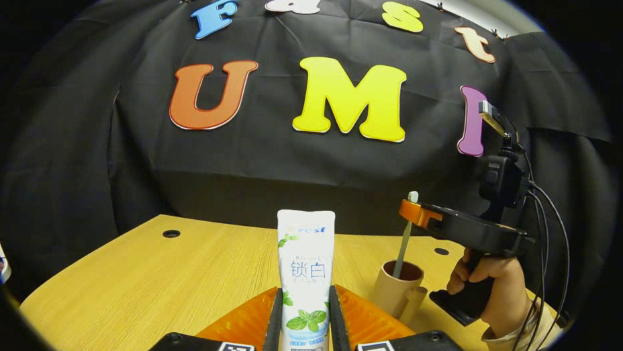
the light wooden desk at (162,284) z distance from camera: 27 cm
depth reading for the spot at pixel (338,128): 63 cm
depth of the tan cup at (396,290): 23 cm
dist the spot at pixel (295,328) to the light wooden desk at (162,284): 33 cm
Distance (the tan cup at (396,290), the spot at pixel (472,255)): 12 cm
